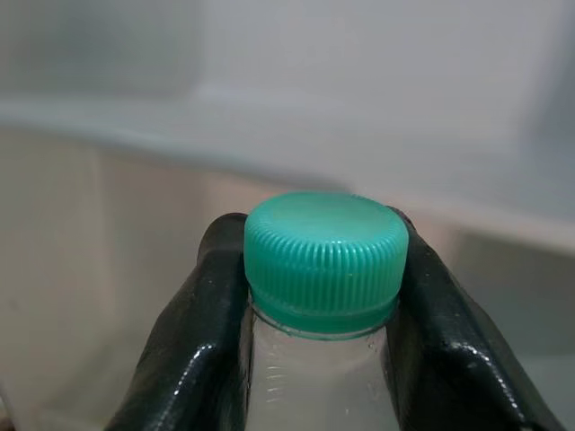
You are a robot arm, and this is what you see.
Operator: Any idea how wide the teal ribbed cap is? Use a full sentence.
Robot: To grasp the teal ribbed cap, the gripper must open about 2.8 centimeters.
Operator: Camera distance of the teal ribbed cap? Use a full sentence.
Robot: Measured from the camera, the teal ribbed cap is 5.8 centimeters away.
